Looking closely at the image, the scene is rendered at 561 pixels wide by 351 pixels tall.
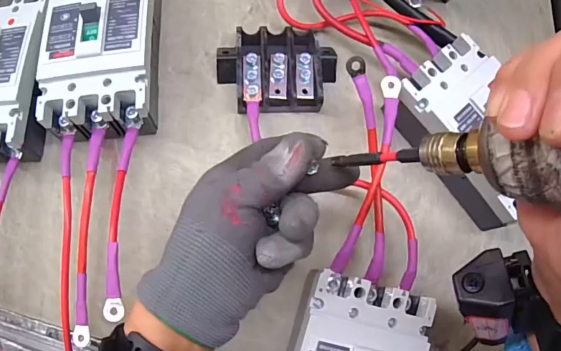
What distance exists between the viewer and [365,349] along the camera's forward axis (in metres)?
0.279

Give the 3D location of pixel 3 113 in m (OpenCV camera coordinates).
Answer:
(-0.224, -0.055, 0.305)

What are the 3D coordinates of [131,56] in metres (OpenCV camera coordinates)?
(-0.114, -0.093, 0.319)

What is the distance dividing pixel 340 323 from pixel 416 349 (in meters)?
0.059

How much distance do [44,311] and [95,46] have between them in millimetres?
227

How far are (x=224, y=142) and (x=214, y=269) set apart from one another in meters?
0.161

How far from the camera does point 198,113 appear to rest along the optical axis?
38.3 cm

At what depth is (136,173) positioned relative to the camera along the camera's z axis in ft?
1.207

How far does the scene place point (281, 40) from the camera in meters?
0.394

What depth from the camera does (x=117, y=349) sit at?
233 millimetres

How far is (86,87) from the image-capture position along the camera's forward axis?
31.9cm

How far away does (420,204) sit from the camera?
1.244ft

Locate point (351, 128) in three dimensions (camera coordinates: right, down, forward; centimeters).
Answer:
(6.3, -4.2, 38.7)

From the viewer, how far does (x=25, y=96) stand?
0.317 m

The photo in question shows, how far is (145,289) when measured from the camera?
0.782 ft
